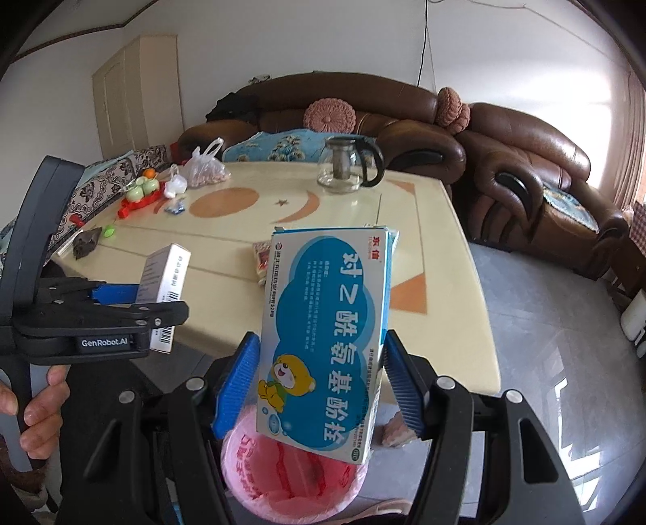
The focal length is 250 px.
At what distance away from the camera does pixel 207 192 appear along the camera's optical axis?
716mm

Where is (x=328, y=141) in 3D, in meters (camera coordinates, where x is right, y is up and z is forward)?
(0.022, 0.349, 0.600)

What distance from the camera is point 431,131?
102.5 centimetres

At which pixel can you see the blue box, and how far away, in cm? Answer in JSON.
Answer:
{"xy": [327, 335], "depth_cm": 10.4}

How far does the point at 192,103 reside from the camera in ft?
6.719

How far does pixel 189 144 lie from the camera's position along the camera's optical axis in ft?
4.664

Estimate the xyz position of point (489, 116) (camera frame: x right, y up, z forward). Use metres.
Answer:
(1.252, 1.153, 1.232)

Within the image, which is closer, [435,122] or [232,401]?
[232,401]

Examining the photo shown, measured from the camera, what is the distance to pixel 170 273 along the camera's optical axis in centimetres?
16.9

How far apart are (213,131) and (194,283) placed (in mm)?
1481

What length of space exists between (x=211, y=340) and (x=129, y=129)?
2970mm

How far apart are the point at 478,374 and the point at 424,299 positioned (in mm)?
150

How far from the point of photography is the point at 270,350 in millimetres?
115

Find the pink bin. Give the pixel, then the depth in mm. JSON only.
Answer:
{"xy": [295, 481], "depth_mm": 476}

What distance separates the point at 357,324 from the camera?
100 millimetres

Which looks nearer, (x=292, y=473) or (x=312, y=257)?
(x=312, y=257)

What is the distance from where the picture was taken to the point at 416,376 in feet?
0.252

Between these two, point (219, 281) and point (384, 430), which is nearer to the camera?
point (219, 281)

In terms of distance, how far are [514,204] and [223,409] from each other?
153.8 cm
